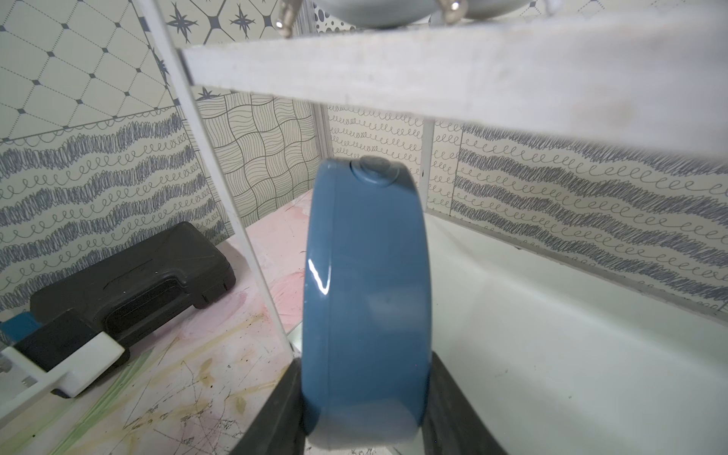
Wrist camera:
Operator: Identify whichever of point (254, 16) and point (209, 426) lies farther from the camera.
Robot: Point (254, 16).
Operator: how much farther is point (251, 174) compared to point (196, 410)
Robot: 31 centimeters.
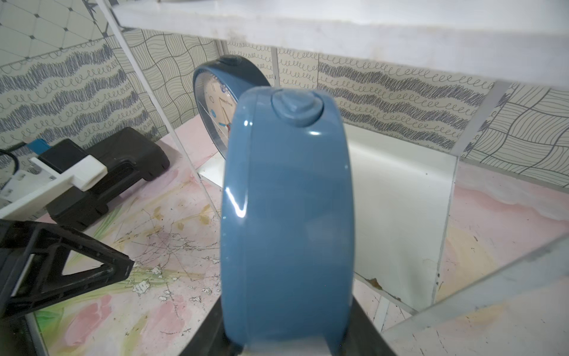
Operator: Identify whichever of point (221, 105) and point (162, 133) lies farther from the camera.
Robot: Point (162, 133).
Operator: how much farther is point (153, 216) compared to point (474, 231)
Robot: 8 centimeters.
